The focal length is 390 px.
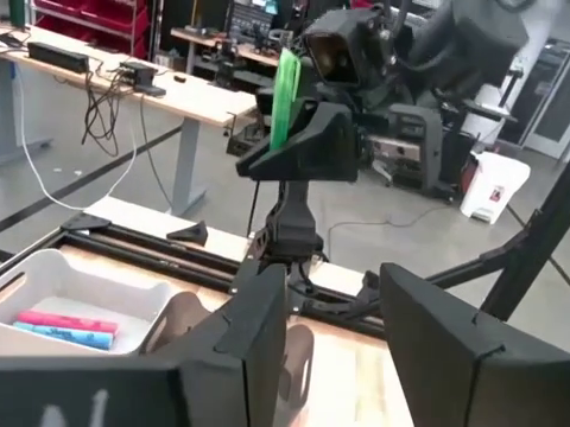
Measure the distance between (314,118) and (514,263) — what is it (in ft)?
1.49

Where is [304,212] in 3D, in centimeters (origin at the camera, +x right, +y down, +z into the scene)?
(3.1, -0.1, 59.6)

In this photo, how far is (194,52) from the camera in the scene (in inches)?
162.66

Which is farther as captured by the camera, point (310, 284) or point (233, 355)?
point (310, 284)

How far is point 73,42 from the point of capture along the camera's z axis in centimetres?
233.7

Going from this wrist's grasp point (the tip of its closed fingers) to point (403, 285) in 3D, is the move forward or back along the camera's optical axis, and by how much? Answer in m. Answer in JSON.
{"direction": "back", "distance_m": 0.021}

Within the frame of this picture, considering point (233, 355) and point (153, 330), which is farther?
point (153, 330)

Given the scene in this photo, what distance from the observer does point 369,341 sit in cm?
64.3

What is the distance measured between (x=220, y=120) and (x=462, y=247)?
2306 mm

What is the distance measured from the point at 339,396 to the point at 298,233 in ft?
0.79

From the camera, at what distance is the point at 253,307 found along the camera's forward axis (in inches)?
3.04

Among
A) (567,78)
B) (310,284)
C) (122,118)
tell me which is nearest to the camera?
(310,284)

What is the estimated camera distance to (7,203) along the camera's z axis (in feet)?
7.12

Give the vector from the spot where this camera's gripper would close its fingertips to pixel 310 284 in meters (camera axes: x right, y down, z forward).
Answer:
(0.032, 0.108, 0.584)

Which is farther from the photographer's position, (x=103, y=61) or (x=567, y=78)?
(x=567, y=78)

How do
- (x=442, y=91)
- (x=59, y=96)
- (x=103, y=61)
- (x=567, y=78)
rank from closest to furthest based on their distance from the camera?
1. (x=442, y=91)
2. (x=103, y=61)
3. (x=59, y=96)
4. (x=567, y=78)

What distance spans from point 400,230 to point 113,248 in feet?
9.01

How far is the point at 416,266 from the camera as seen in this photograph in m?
2.67

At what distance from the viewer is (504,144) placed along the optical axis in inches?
180.18

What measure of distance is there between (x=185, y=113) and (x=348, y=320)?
4.766 ft

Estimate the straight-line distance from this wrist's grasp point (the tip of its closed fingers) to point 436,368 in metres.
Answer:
0.04

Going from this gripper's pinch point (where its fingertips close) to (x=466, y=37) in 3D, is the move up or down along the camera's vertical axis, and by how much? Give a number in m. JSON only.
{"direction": "up", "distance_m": 0.148}

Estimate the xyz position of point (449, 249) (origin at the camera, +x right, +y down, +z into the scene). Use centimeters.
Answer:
(132.4, 29.1, 302.5)

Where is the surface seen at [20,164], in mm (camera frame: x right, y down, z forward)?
(-1723, -322, 2566)

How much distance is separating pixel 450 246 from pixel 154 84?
246.8 centimetres

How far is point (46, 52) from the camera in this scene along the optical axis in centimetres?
187.9

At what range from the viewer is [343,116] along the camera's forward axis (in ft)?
0.88
